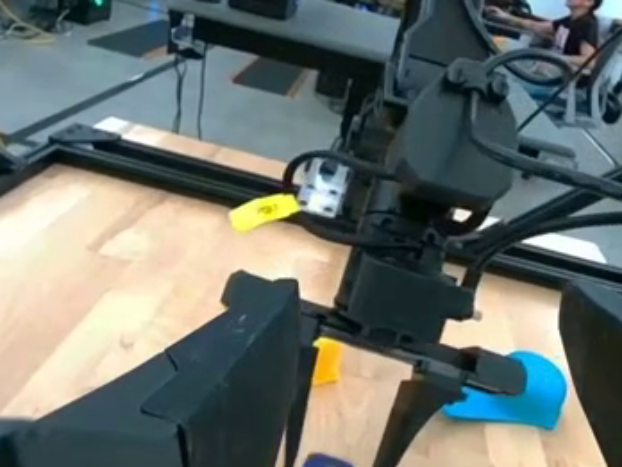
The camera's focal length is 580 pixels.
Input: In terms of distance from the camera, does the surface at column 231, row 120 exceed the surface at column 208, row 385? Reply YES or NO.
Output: YES
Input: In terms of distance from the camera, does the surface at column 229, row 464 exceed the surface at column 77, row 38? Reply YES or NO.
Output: NO
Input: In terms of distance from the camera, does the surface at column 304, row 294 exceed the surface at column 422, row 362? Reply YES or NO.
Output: YES
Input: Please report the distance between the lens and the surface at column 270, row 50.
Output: 41.6 inches
